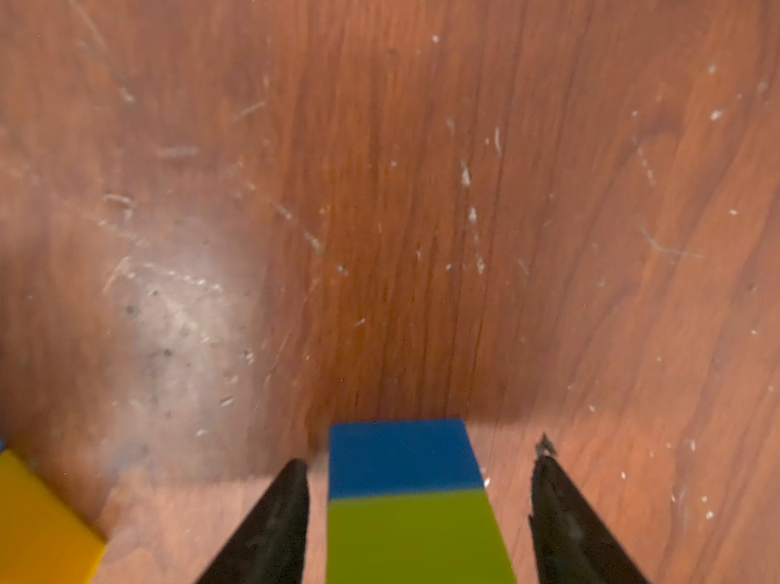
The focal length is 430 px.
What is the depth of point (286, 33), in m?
0.073
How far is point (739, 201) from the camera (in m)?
0.100
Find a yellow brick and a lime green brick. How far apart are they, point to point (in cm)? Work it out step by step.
Yellow brick: pixel (9, 535), depth ≈ 8.0 cm
Lime green brick: pixel (417, 556), depth ≈ 7.1 cm
Difference in the image plane ≈ 7.7 cm
Depth difference = 8.0 - 7.1 = 0.9 cm
Distance = √(difference in the image plane² + depth difference²) = √(7.7² + 0.9²) = 7.8 cm
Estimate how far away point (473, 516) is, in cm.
7.8
